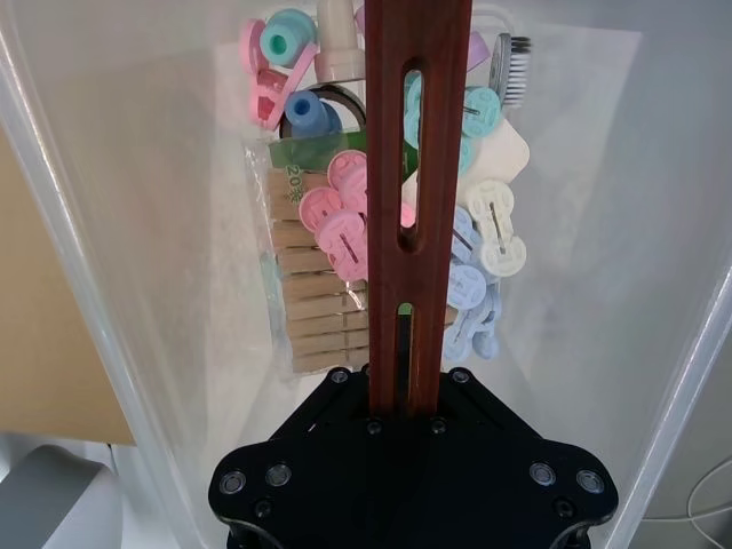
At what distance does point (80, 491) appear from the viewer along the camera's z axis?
0.51 metres

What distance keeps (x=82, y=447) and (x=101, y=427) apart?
0.12 m

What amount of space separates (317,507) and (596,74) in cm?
34.8

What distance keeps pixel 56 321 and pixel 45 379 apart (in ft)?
0.24

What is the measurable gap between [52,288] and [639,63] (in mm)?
535

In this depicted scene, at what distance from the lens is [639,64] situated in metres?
0.32

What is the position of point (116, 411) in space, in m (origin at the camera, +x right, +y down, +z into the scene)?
(-0.267, 0.147, 0.480)

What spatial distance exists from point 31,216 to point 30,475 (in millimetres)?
312

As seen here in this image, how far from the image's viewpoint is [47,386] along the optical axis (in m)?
0.47

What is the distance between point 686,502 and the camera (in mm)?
1169

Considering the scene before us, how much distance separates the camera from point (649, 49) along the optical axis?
1.032ft

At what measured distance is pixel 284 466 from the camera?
0.366 feet

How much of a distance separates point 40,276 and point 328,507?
1.446 ft

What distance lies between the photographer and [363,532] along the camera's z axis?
0.10 m

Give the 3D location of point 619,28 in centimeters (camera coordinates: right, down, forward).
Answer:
(18.0, -17.4, 31.3)

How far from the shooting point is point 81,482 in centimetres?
51.7

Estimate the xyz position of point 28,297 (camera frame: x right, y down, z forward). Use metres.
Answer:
(-0.325, 0.022, 0.430)

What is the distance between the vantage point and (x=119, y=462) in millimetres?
642

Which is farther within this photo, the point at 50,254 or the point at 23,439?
the point at 23,439
